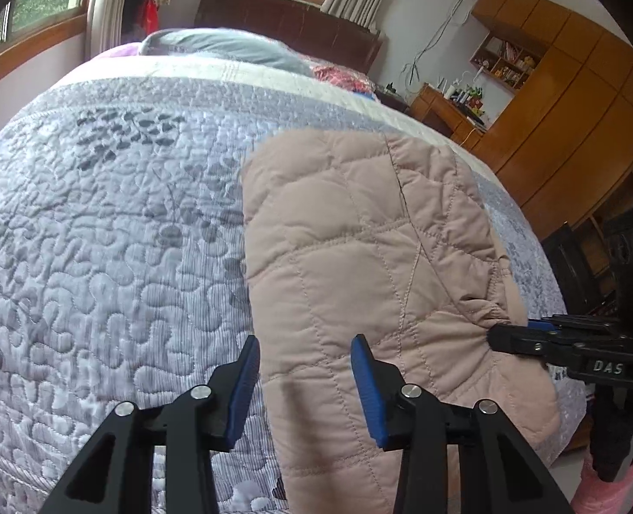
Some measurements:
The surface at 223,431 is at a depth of 2.3 in.
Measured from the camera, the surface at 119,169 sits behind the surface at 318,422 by 4.2 in.
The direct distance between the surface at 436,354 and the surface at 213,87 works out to 20.5 in.
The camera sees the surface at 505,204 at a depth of 25.8 in.
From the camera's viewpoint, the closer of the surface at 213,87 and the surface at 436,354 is the surface at 436,354.
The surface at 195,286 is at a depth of 7.5 in.
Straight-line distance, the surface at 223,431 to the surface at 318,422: 2.9 in.
